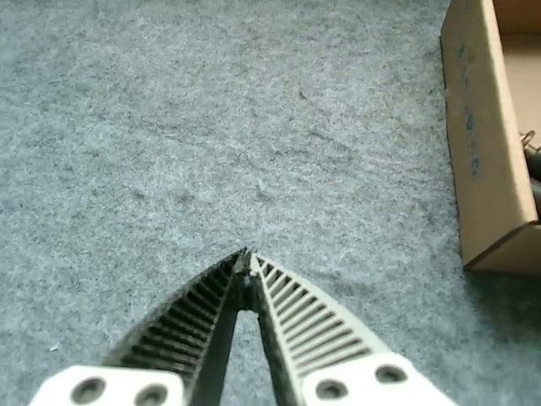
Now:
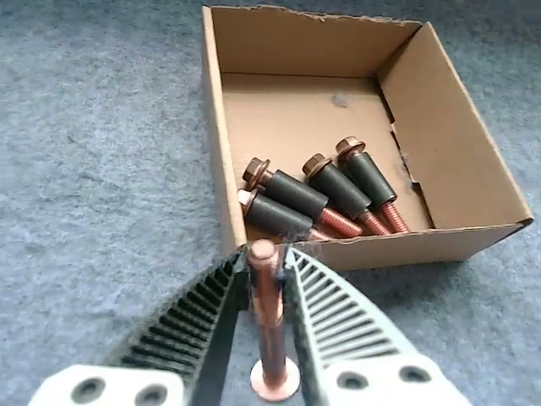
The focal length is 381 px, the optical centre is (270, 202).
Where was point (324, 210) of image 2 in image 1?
out of view
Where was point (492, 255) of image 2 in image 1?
out of view
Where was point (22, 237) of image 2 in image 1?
[255, 184]
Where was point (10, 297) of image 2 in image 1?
[241, 240]
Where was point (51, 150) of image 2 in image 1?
[284, 106]
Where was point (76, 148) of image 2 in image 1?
[307, 105]
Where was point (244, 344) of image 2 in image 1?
[486, 347]
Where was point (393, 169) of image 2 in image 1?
out of view
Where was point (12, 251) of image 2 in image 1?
[245, 197]
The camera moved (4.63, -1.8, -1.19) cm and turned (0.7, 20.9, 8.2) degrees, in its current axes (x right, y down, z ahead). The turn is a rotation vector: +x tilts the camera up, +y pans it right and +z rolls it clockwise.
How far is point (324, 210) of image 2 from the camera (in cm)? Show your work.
Same point in image 1: out of view, so can't triangulate
Estimated depth ≈ 21.6 cm
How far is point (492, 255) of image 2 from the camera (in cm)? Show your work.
Same point in image 1: out of view, so can't triangulate
Estimated depth ≈ 23.9 cm
